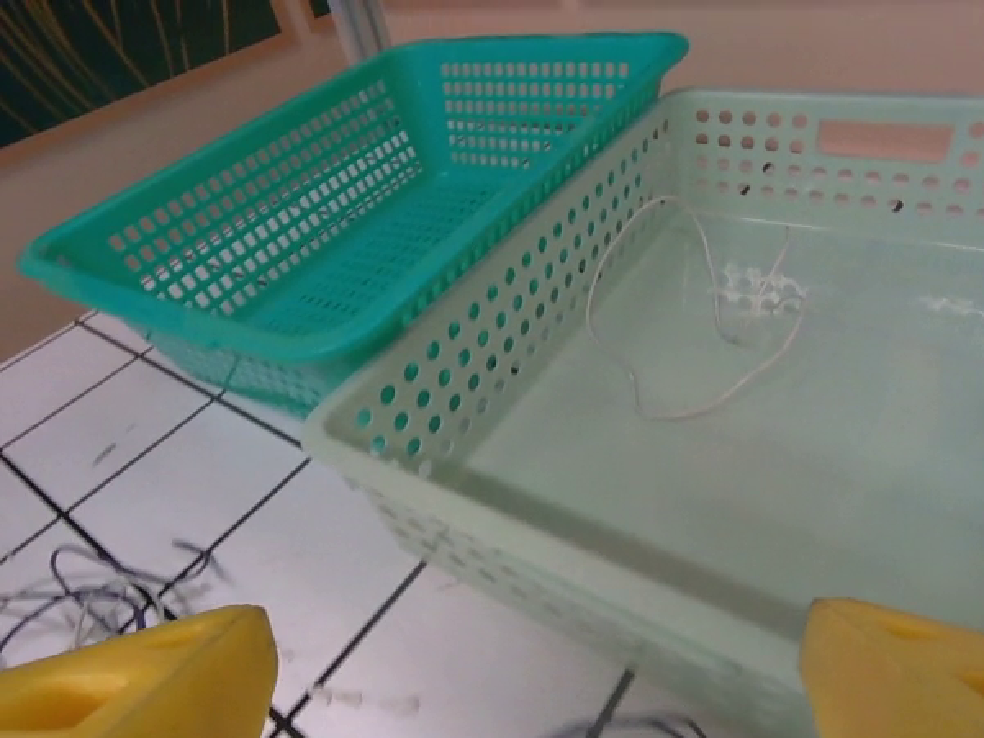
Question: If the photo were flipped vertically, which side would the teal basket at pixel (x=279, y=254) be on, left or right?
Answer: left

Question: If the picture stays fixed, which way must the frame move to put the light green basket at pixel (x=875, y=470) in the centre, left or right?
Answer: right

